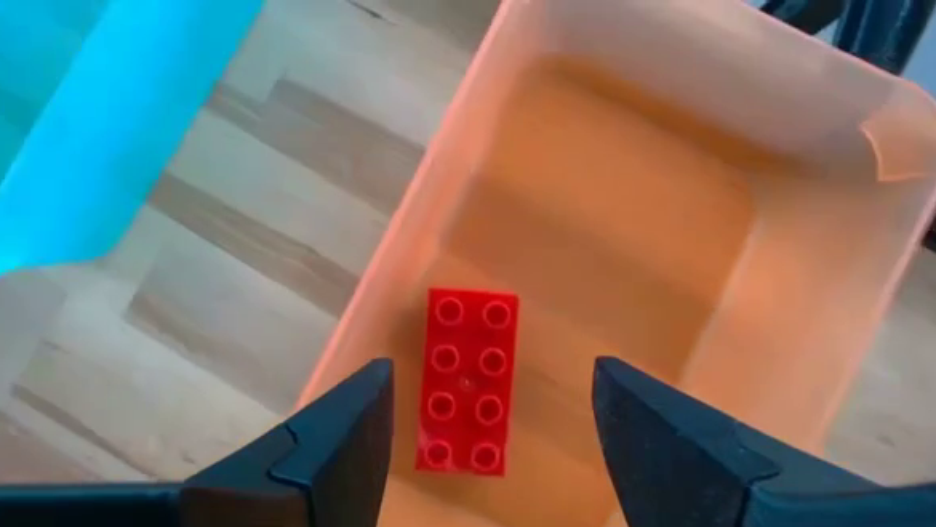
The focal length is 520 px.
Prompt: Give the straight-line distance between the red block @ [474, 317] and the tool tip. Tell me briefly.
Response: About 70 mm straight-line.

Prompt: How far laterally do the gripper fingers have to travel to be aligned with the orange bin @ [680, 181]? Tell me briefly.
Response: Roughly 79 mm right.

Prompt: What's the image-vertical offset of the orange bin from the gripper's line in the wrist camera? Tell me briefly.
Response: That's 24 mm up, gripper frame.

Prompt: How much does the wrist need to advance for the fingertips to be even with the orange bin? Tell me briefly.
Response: About 108 mm, forward only.

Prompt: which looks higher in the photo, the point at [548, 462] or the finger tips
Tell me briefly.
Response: The finger tips are higher in the photo.

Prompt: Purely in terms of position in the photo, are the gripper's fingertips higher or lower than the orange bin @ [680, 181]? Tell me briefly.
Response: The gripper's fingertips are lower in the photo.

